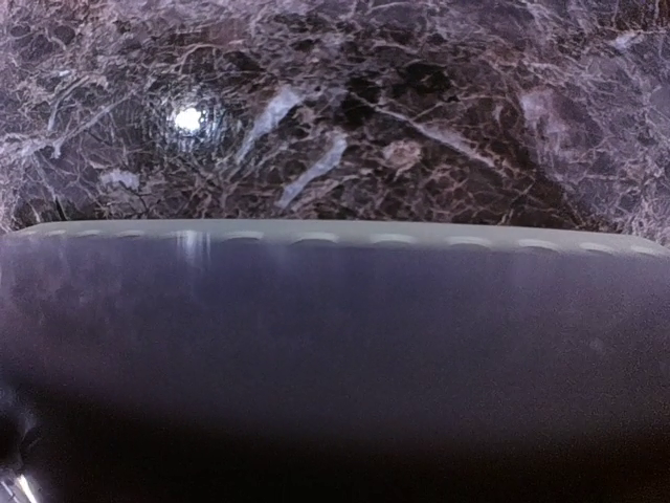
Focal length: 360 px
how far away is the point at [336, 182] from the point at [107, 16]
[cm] 8.6 cm
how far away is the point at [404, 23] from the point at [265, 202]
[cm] 5.6 cm
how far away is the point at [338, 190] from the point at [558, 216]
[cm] 5.7 cm
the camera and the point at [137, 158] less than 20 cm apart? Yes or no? Yes
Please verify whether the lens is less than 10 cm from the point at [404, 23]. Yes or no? Yes
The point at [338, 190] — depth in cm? 8.6 cm
